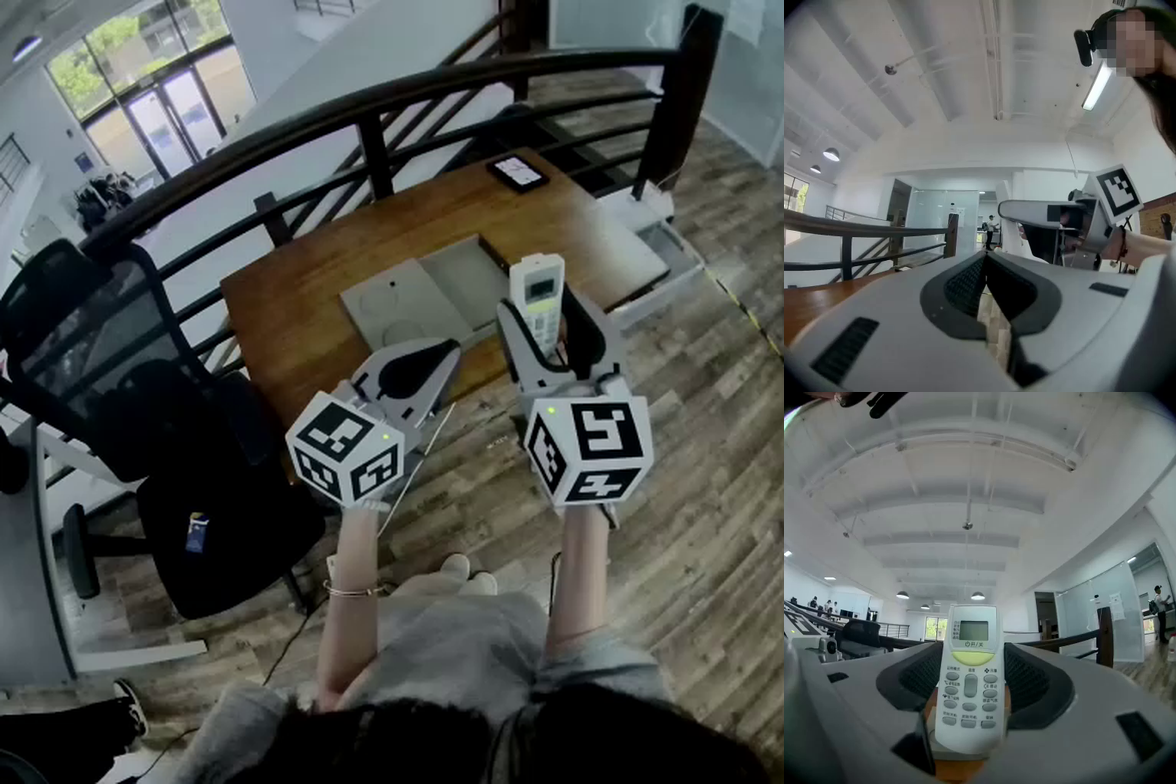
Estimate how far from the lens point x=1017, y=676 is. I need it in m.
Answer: 0.07
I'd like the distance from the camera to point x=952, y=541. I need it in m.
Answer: 3.19
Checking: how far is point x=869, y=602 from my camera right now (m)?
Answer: 4.18
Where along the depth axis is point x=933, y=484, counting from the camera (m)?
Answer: 1.74
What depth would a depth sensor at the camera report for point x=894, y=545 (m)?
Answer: 3.11
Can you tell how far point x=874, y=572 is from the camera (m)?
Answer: 3.49
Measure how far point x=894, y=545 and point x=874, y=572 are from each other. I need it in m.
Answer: 1.60
